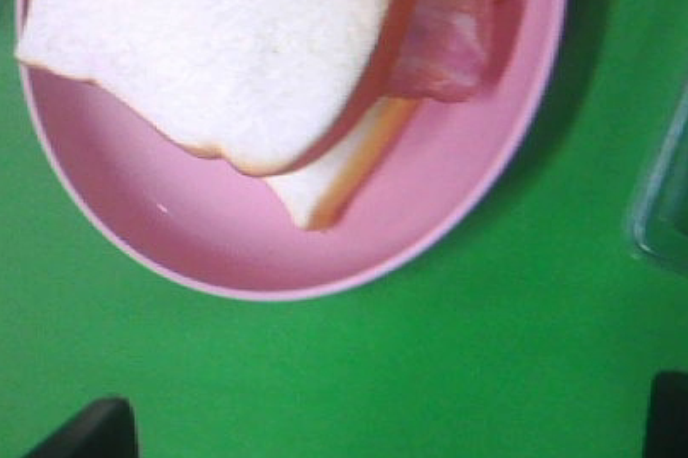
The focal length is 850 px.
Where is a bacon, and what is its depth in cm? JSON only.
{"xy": [440, 65], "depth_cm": 26.8}
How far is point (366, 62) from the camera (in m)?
0.250
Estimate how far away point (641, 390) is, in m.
0.279
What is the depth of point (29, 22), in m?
0.300
